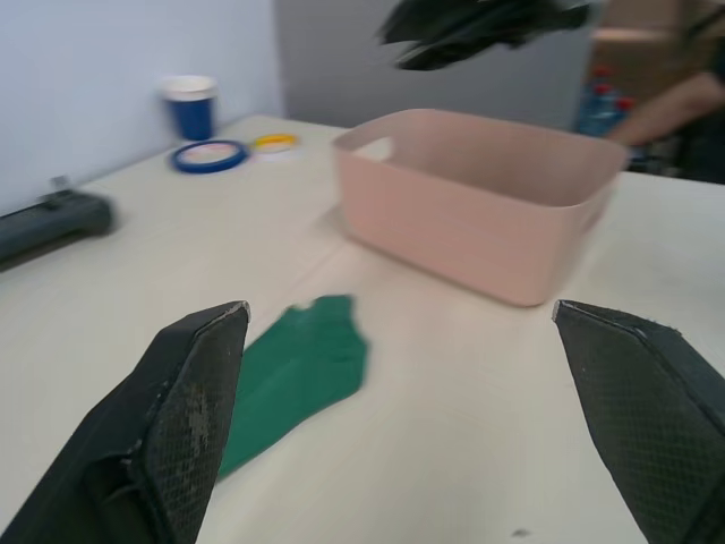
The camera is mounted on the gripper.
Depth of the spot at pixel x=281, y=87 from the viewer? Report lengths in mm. 935 millimeters.
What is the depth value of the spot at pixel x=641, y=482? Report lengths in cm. About 7.1 centimeters.
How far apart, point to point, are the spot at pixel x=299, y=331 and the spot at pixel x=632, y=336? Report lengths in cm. ~28.7 centimeters
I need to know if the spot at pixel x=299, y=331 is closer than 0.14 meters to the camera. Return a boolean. false
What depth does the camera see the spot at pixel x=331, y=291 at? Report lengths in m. 0.402 meters, roughly.
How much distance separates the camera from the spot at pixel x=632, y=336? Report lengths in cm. Close to 7.4 centimeters.
